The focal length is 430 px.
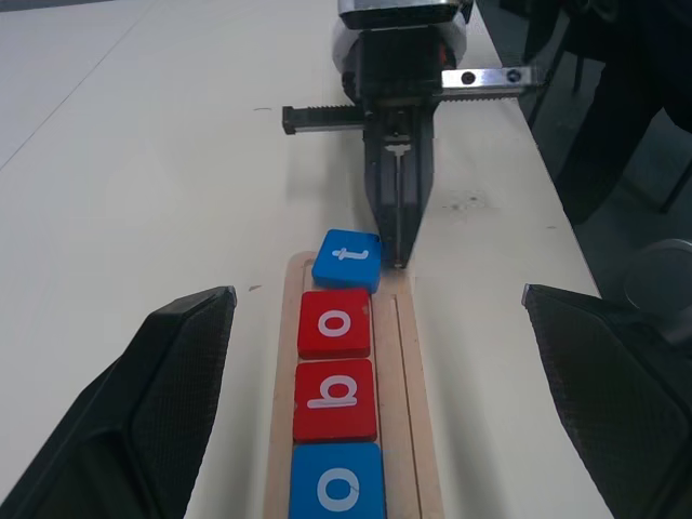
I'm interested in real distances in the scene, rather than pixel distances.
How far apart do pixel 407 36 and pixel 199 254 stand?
0.501ft

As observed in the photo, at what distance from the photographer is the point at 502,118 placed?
293mm

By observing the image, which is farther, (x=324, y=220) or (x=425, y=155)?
(x=324, y=220)

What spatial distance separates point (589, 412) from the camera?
0.08m

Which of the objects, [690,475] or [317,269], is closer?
[690,475]

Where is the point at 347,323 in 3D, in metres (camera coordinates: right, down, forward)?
(0.001, 0.025, 0.173)

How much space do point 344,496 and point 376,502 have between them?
0.01 meters

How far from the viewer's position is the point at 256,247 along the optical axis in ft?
0.77

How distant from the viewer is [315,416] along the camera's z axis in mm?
152

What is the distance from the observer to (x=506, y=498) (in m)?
0.14

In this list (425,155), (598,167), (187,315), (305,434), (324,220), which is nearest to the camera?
(187,315)

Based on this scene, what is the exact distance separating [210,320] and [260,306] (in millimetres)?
119

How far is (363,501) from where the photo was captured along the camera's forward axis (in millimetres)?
131

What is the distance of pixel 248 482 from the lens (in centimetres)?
15.3

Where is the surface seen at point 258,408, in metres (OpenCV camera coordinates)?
(-0.035, 0.059, 0.170)

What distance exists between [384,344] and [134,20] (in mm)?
542

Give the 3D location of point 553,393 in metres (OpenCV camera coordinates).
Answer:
(0.045, 0.028, 0.091)

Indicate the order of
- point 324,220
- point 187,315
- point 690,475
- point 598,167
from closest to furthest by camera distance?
point 690,475, point 187,315, point 324,220, point 598,167

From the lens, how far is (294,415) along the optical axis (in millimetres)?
154

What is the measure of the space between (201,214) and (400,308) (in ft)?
0.46

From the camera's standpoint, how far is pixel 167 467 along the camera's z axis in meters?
0.07

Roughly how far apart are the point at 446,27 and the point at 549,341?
142 millimetres
